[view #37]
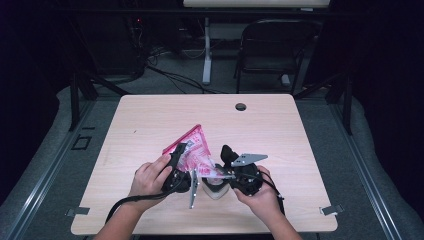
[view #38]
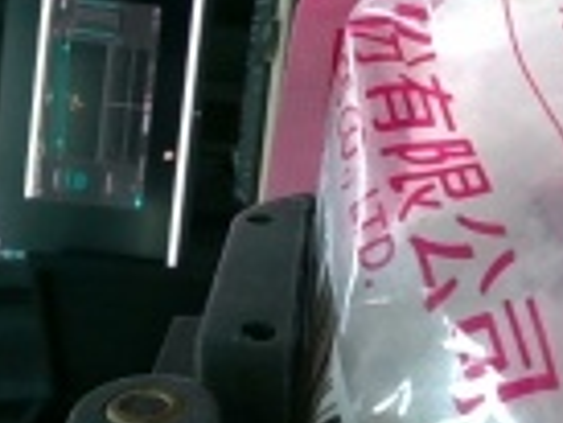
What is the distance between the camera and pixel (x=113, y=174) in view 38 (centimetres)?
around 167 cm

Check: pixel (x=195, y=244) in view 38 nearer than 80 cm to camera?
no

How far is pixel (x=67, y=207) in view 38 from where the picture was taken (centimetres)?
around 168 cm

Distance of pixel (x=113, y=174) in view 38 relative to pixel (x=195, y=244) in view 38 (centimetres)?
around 20 cm

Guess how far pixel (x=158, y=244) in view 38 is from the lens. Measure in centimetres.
around 169 cm

